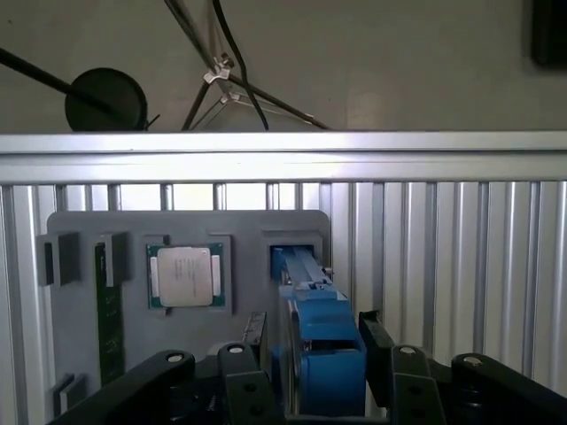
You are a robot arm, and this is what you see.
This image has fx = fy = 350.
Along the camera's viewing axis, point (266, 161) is 10.3 in out.
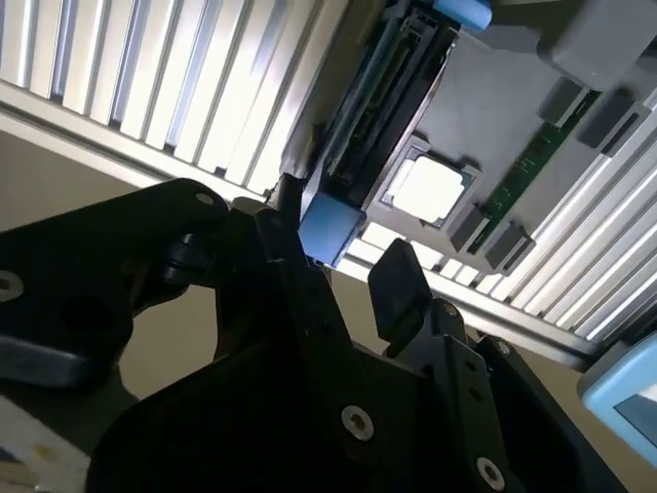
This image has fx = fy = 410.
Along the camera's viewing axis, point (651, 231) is 12.9 in out.
